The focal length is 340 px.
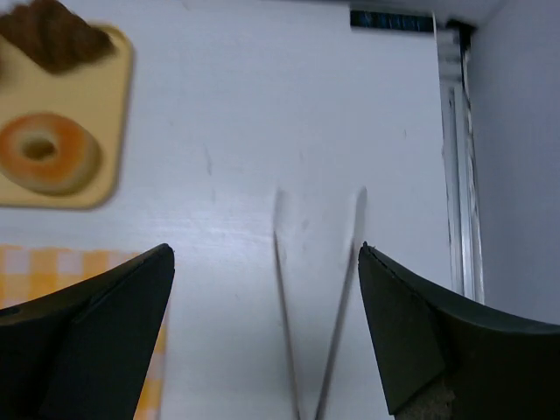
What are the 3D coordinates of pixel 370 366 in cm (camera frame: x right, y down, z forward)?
(9.5, 15.9, 35.9)

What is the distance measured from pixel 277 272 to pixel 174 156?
0.575 feet

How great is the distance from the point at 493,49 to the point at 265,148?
12.22 inches

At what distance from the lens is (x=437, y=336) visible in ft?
0.251

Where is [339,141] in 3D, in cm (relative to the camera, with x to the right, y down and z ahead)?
(6.9, -8.7, 40.5)

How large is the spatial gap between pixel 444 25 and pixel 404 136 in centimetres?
17.8

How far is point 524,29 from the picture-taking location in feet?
1.221

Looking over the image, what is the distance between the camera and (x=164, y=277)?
137mm

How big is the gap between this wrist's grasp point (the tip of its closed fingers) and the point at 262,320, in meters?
0.232

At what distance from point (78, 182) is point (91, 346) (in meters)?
0.324

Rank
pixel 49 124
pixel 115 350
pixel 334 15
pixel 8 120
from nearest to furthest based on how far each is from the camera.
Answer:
1. pixel 115 350
2. pixel 49 124
3. pixel 8 120
4. pixel 334 15

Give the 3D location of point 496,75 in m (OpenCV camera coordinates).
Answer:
(0.263, -0.170, 0.412)

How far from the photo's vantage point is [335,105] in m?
0.413

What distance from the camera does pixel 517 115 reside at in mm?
376

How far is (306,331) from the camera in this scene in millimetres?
362

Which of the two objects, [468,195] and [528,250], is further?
[468,195]

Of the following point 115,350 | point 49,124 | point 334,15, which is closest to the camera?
point 115,350

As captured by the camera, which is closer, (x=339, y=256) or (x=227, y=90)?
(x=339, y=256)

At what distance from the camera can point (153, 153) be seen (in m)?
0.387

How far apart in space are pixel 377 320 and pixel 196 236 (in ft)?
0.919

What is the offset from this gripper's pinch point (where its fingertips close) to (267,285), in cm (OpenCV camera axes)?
(-0.8, 5.9, 21.9)

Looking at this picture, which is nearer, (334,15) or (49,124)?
(49,124)

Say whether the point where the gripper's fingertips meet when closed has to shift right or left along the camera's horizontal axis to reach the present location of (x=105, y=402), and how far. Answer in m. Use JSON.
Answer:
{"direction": "left", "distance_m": 0.042}

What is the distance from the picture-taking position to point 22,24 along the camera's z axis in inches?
13.87

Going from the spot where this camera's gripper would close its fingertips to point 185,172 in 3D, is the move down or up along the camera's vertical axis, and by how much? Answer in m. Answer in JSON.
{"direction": "up", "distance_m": 0.064}

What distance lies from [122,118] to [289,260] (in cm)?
25.0

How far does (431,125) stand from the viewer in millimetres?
416
